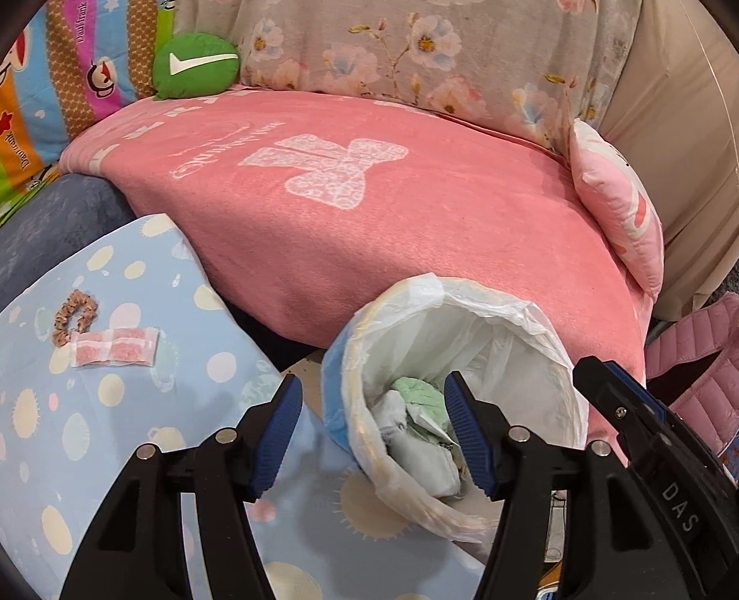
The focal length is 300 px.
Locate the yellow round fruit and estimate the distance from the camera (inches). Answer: yellow round fruit not visible
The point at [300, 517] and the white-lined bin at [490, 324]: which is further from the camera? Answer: white-lined bin at [490, 324]
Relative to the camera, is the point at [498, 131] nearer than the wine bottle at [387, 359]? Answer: can't see any wine bottle
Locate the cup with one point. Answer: cup not found
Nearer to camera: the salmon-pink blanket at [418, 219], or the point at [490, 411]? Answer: point at [490, 411]
